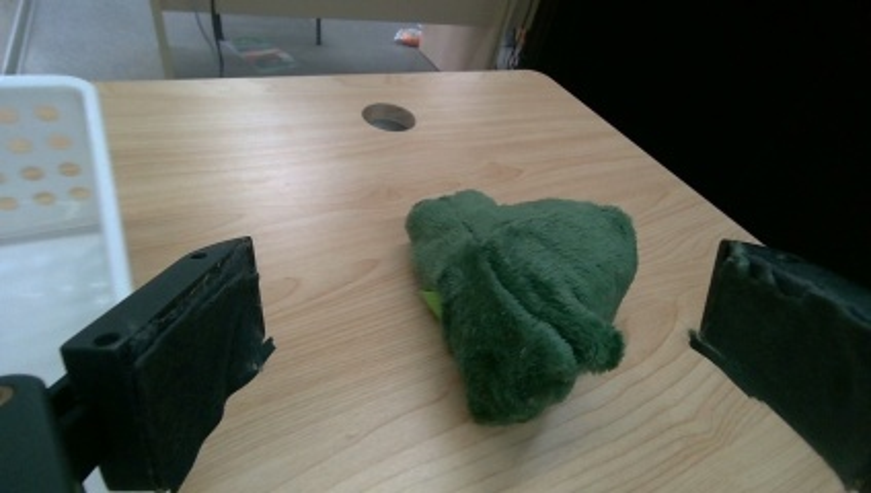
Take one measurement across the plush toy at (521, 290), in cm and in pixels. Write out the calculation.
Actual span ≈ 10.9 cm
Opposite edges: (521, 202), (521, 422)
Apparent span = 422 - 202 = 220 px
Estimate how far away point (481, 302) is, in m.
0.197
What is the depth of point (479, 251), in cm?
21.4
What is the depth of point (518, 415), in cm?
18.7
